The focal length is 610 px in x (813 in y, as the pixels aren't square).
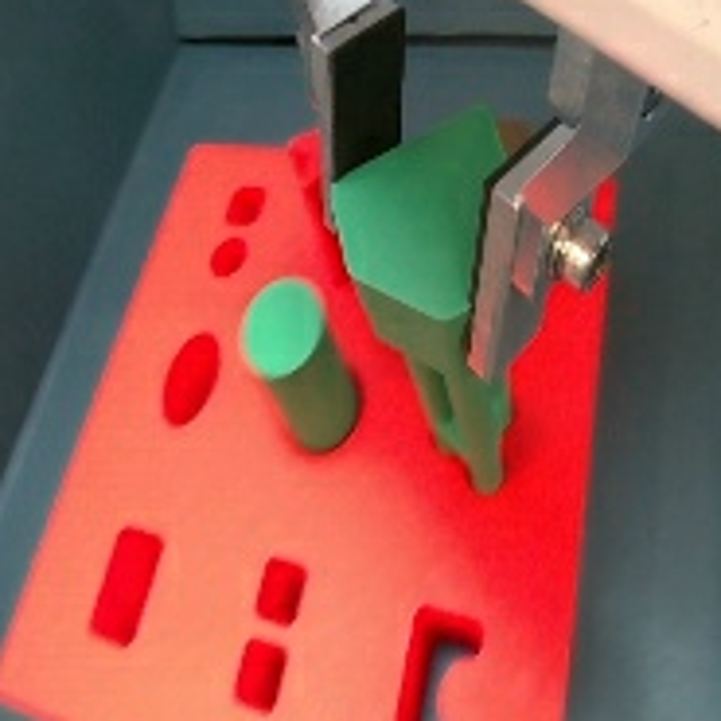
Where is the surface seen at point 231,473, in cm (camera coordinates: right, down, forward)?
(-5.6, 3.7, 26.6)

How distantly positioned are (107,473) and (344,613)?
0.126 m

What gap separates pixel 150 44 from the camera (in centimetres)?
45.4

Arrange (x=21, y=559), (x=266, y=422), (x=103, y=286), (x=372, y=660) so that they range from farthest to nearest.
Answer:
1. (x=103, y=286)
2. (x=21, y=559)
3. (x=266, y=422)
4. (x=372, y=660)

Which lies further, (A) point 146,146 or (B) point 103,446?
(A) point 146,146

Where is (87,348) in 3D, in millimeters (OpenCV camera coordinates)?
(-169, -5, 385)

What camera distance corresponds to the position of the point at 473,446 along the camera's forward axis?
0.199 meters

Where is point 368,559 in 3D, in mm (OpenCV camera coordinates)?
(3, 59, 238)

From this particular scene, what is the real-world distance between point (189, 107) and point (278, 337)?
0.274m

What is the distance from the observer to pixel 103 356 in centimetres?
37.9

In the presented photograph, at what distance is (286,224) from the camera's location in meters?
0.313

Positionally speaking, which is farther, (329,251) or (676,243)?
(676,243)

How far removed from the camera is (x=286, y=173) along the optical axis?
1.071 feet

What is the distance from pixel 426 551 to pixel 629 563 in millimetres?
98

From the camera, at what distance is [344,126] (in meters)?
0.140

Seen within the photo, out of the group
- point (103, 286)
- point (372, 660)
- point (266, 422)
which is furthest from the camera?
point (103, 286)

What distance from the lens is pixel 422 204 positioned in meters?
0.141

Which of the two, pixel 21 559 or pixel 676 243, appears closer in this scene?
pixel 676 243

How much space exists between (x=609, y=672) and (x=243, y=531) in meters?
0.160

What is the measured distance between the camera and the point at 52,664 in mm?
255

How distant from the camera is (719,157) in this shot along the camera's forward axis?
0.326 meters

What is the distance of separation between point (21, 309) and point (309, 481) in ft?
0.737

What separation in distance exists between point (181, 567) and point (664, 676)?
0.668 ft
